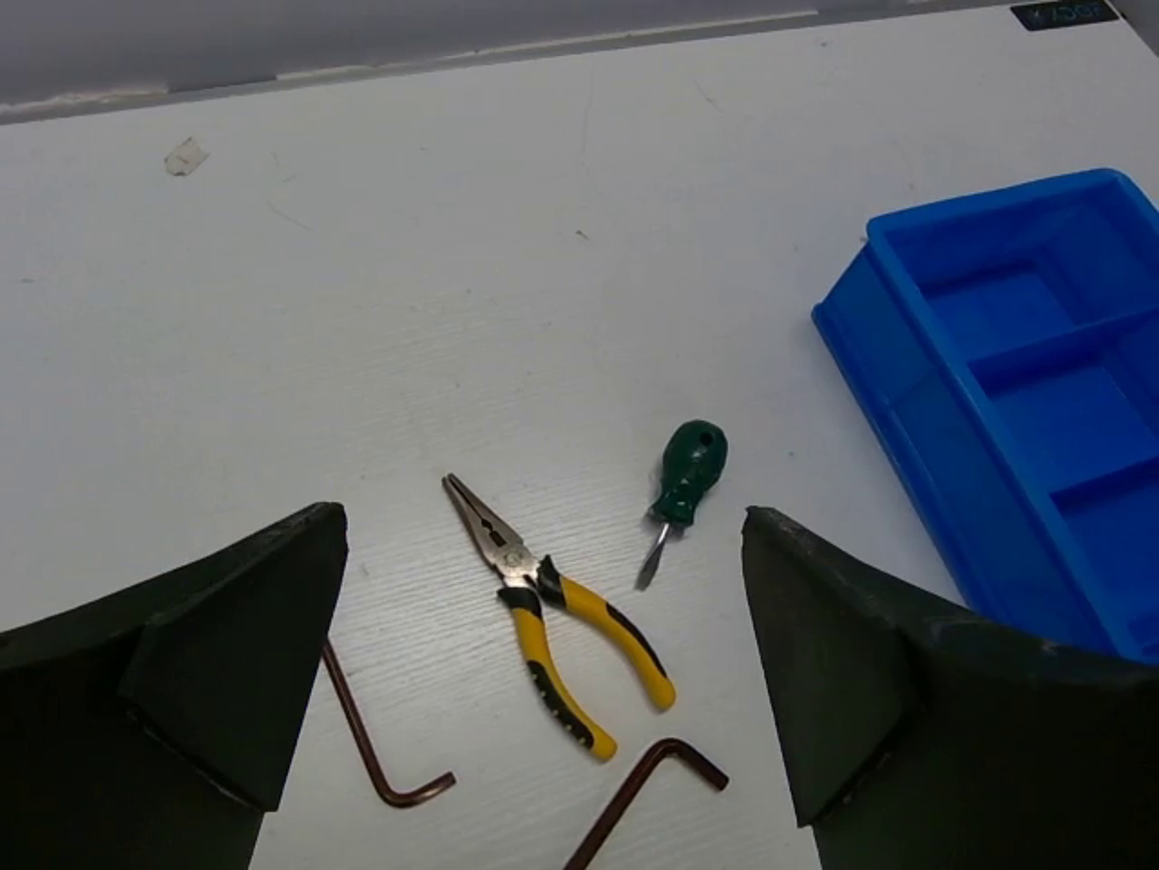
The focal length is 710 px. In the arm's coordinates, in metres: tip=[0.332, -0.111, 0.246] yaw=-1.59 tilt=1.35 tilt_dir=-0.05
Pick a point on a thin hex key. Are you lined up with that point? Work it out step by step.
Thin hex key: at (395, 798)
Going straight down, the gripper lands at: (491, 679)
Gap right in the picture: about -0.041 m
Gap up in the picture: about -0.054 m
Picture right, in the arm's axes = (cos(yaw), sin(yaw)) = (cos(-1.59), sin(-1.59)) = (-0.019, -1.000)
Picture up, in the arm's axes = (-sin(yaw), cos(yaw)) = (1.000, -0.019)
Move = gap right * picture right + gap up * picture up = -0.041 * (-0.019, -1.000) + (-0.054) * (1.000, -0.019) = (-0.053, 0.042) m
New position = tip + move = (0.332, -0.111) + (-0.053, 0.042) = (0.279, -0.069) m
Length of the move = sqrt((-0.053)^2 + 0.042^2) = 0.068 m
Lined up (within 0.02 m)? 0.068 >= 0.02, so no
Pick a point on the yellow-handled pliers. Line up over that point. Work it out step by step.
Yellow-handled pliers: at (529, 579)
Going straight down, the gripper lands at: (491, 679)
Gap right in the picture: about 0.017 m
Gap up in the picture: about 0.049 m
Picture right, in the arm's axes = (cos(yaw), sin(yaw)) = (cos(-1.59), sin(-1.59)) = (-0.019, -1.000)
Picture up, in the arm's axes = (-sin(yaw), cos(yaw)) = (1.000, -0.019)
Move = gap right * picture right + gap up * picture up = 0.017 * (-0.019, -1.000) + 0.049 * (1.000, -0.019) = (0.049, -0.018) m
New position = tip + move = (0.332, -0.111) + (0.049, -0.018) = (0.381, -0.129) m
Length of the move = sqrt(0.049^2 + (-0.018)^2) = 0.052 m
Already lined up (within 0.02 m)? 0.052 >= 0.02, so no
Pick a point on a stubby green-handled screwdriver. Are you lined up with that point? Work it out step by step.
Stubby green-handled screwdriver: at (698, 444)
Going straight down, the gripper lands at: (491, 679)
Gap right in the picture: about 0.104 m
Gap up in the picture: about 0.120 m
Picture right, in the arm's axes = (cos(yaw), sin(yaw)) = (cos(-1.59), sin(-1.59)) = (-0.019, -1.000)
Picture up, in the arm's axes = (-sin(yaw), cos(yaw)) = (1.000, -0.019)
Move = gap right * picture right + gap up * picture up = 0.104 * (-0.019, -1.000) + 0.120 * (1.000, -0.019) = (0.118, -0.106) m
New position = tip + move = (0.332, -0.111) + (0.118, -0.106) = (0.450, -0.217) m
Length of the move = sqrt(0.118^2 + (-0.106)^2) = 0.159 m
Lined up (within 0.02 m)? 0.159 >= 0.02, so no
